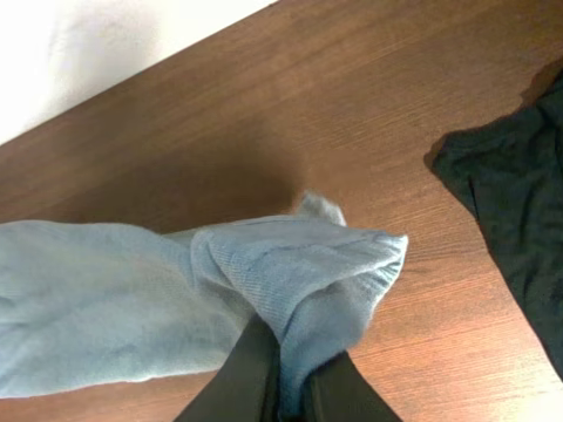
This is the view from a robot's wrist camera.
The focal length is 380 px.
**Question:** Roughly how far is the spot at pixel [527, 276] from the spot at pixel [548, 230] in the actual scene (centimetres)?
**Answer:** ~5 cm

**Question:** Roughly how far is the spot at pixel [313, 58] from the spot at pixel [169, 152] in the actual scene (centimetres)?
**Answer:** ~25 cm

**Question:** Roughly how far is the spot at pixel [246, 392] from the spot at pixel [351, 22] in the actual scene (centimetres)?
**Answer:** ~54 cm

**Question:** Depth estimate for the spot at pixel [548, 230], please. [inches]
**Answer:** It's about 16 in away.

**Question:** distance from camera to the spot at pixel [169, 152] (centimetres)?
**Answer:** That's 57 cm.

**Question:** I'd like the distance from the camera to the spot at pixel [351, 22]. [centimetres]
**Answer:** The spot at pixel [351, 22] sits about 51 cm away.

